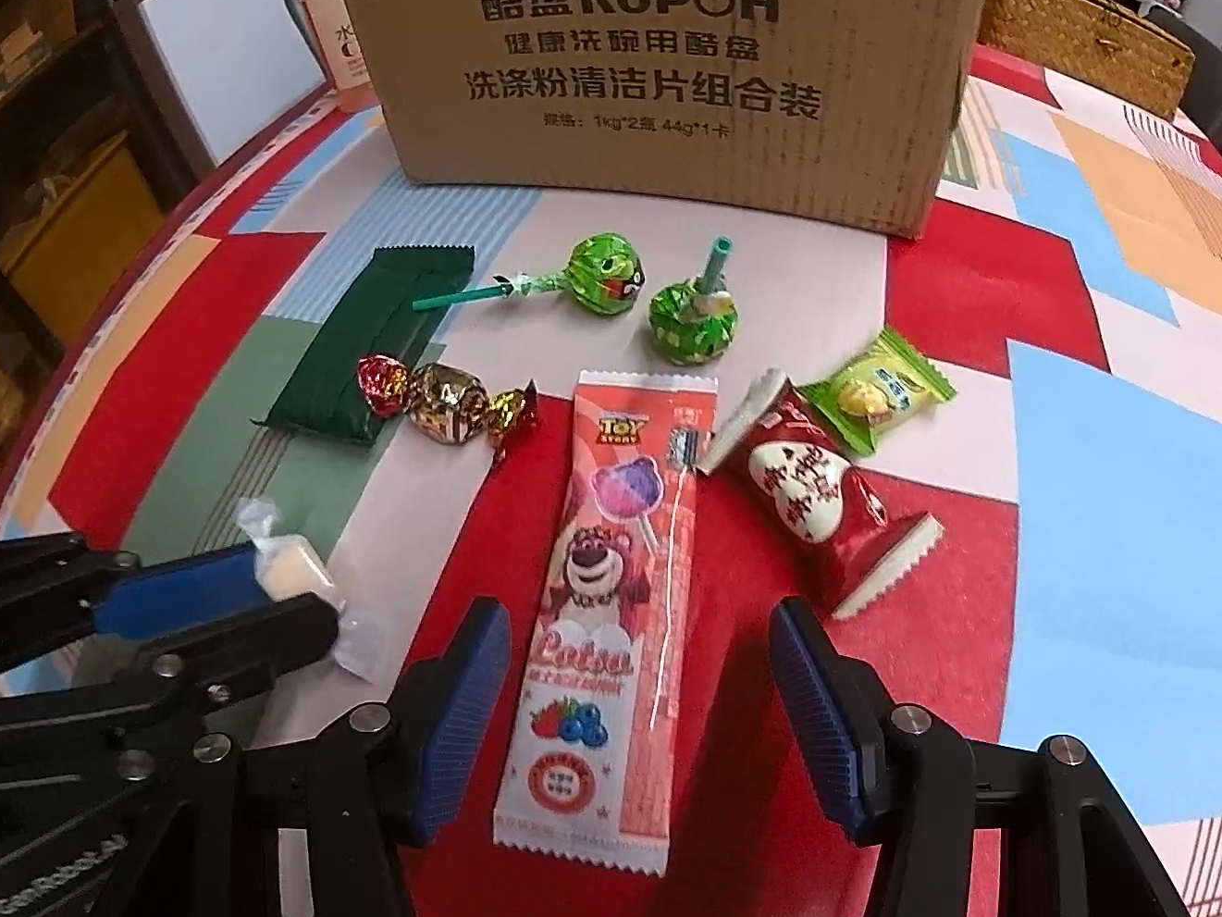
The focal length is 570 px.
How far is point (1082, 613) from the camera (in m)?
0.120
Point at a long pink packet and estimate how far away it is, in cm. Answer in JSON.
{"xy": [586, 779], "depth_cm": 11.0}
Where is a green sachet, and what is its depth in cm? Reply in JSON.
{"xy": [890, 378], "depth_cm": 14.8}
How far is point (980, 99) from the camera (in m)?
0.275
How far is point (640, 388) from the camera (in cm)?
16.0
